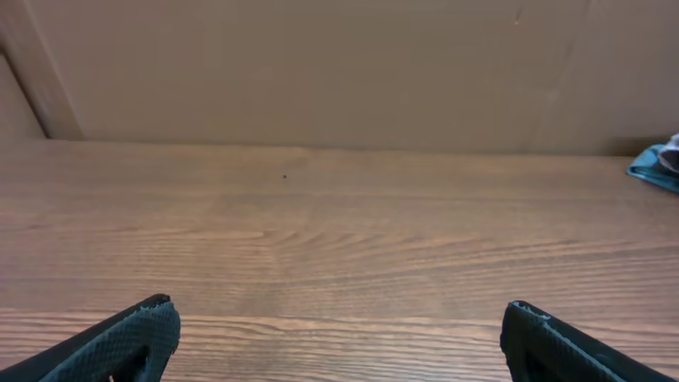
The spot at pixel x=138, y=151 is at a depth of 0.590 m.
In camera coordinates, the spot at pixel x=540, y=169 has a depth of 0.576 m.
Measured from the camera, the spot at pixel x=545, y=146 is 0.631 m away.
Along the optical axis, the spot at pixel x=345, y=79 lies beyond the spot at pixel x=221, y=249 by 0.180 m.
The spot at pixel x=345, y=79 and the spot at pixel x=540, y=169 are 0.359 m apart.
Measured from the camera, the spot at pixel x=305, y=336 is 0.282 m away.
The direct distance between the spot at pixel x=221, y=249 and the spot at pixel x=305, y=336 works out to 0.146 m.
